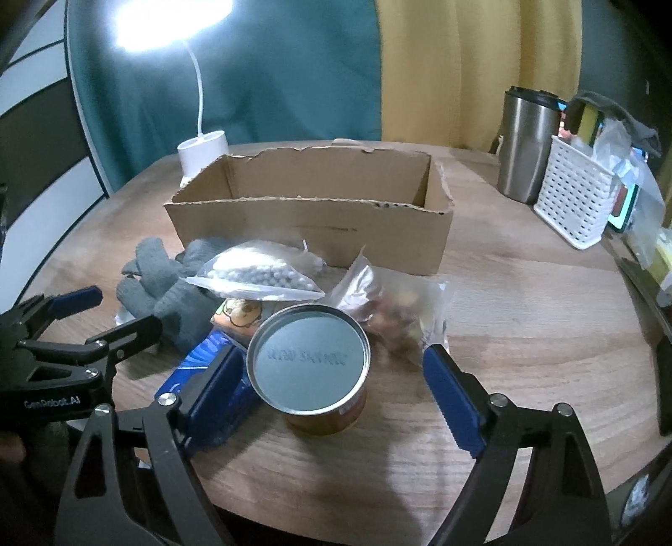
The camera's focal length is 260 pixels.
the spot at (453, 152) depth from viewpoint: 0.428 m
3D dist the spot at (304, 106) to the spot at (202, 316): 0.463 m
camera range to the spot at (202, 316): 0.159 m
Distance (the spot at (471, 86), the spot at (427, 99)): 0.099 m
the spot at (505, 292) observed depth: 0.193 m
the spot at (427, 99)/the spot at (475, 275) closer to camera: the spot at (475, 275)
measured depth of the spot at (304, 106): 0.439 m
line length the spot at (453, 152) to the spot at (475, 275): 0.343 m
